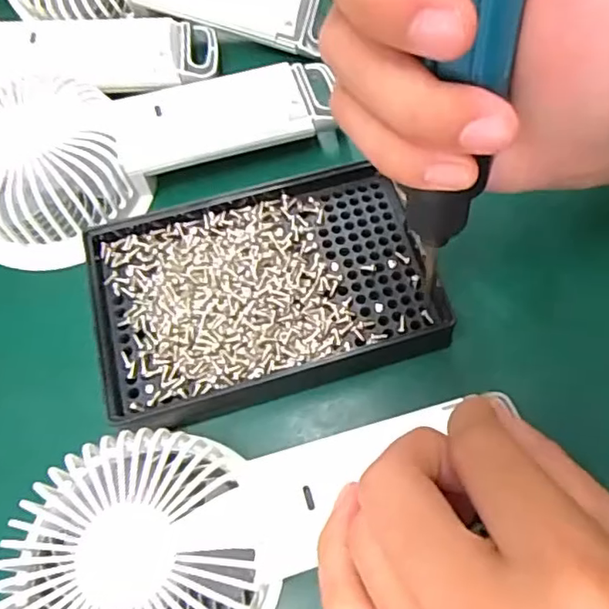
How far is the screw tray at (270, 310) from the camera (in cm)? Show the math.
Opposite edges: (102, 385), (448, 299)
Physical size ≈ 15.2 cm
Size in the image = sqrt((448 - 102)^2 + (385 - 299)^2) = 357 px
Focal length ≈ 580 px
Distance from the camera = focal length * physical size / size in the image = 580 * 15.2 / 357 = 24.7 cm
